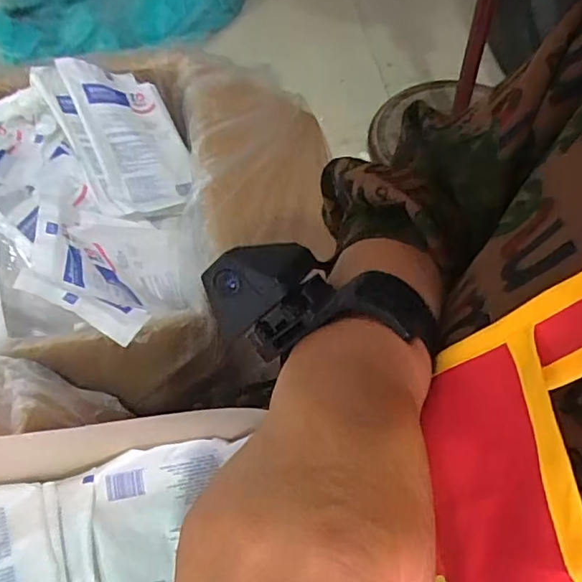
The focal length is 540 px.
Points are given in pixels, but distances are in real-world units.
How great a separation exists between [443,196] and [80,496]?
287mm

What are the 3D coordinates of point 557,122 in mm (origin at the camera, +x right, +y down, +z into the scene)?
(107, -66, 227)

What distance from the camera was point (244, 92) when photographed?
78.6cm

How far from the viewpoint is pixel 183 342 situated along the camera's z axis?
53.6 cm

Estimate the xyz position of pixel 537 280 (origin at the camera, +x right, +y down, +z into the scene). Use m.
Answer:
(0.089, -0.003, 0.196)

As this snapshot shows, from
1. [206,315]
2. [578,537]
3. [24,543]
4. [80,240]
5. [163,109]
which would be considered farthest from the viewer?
[163,109]

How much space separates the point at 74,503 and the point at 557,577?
30.1cm

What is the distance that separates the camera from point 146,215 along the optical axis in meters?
0.662

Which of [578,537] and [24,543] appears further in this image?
[24,543]

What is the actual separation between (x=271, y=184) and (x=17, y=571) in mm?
494

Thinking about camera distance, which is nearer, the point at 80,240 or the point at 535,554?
the point at 535,554

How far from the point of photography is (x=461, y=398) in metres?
0.204

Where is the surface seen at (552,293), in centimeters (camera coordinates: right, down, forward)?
(9.0, 0.2, 18.5)

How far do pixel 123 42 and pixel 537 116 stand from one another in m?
2.096

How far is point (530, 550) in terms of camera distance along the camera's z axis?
0.497 feet

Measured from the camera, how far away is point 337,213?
1.039 feet

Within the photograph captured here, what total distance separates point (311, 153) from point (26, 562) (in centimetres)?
61.9

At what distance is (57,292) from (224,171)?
0.236m

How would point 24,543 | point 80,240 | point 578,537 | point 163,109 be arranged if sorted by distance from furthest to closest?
point 163,109 > point 80,240 > point 24,543 > point 578,537

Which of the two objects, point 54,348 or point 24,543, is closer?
point 24,543

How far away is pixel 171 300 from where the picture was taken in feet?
2.004

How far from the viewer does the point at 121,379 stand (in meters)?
0.571

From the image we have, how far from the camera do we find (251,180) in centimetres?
66.0
